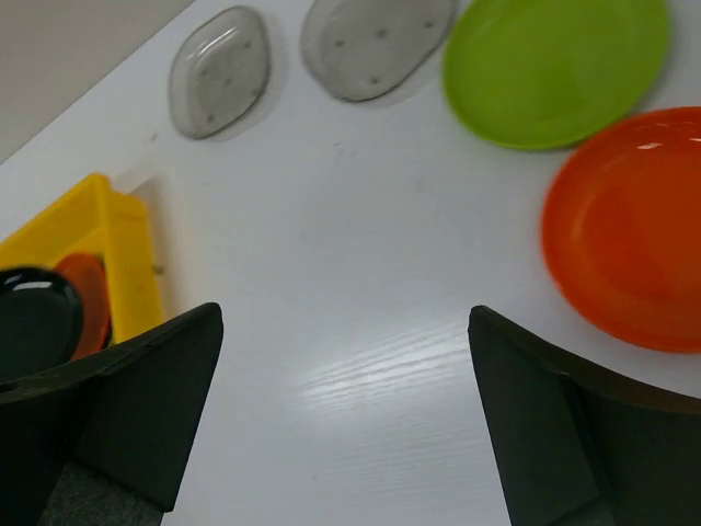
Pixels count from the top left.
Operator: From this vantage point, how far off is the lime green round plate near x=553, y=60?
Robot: 31.5 cm
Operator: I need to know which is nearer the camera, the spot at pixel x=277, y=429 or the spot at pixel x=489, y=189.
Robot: the spot at pixel x=489, y=189
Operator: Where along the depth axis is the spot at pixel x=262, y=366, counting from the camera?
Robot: 39.9 cm
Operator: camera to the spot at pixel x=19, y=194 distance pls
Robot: 65.4 cm
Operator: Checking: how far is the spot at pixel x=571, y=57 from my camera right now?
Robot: 30.9 cm
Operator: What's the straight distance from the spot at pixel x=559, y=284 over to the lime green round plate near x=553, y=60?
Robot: 16.7 cm
